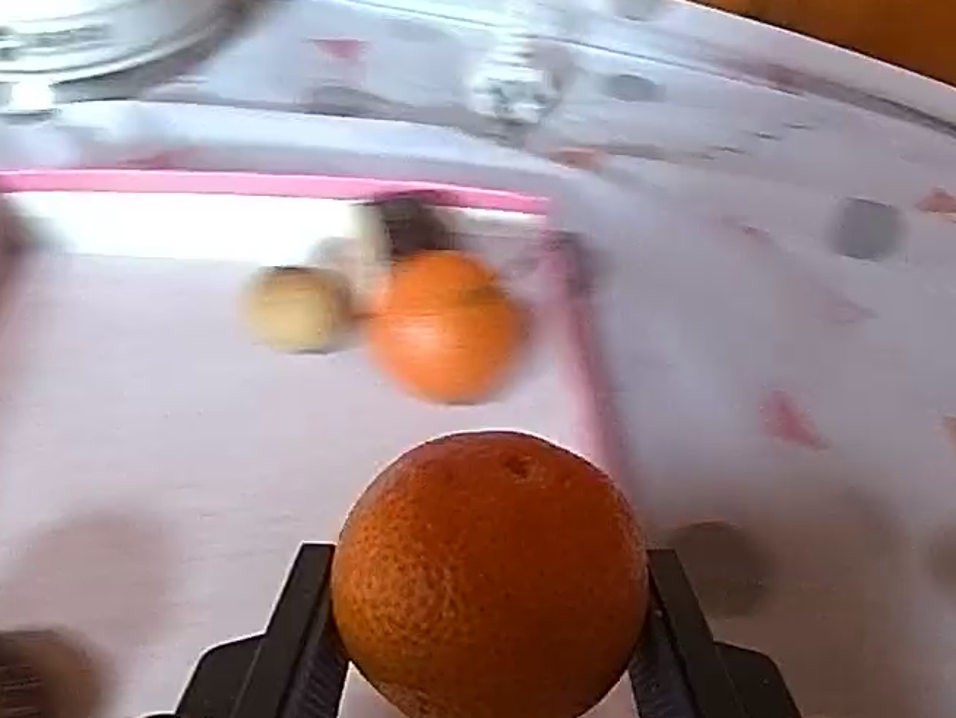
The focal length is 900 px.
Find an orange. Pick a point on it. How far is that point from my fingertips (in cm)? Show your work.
Where the fingertips would meet: at (481, 565), depth: about 13.1 cm
Orange: at (488, 604), depth: about 9.4 cm
Ahead = object depth - fingertip depth = 9.4 - 13.1 = -3.7 cm
Right of the fingertips: about 0.1 cm
Down from the fingertips: about -0.5 cm
Distance = sqrt(ahead^2 + right^2 + down^2) = sqrt((-3.7)^2 + 0.1^2 + (-0.5)^2) = 3.7 cm
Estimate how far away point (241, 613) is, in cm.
19.2
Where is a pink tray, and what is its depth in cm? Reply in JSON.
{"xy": [53, 435], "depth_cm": 22.0}
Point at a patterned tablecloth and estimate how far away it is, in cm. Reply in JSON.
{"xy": [858, 338], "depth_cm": 30.4}
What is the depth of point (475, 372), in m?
0.236
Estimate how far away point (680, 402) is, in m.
0.262
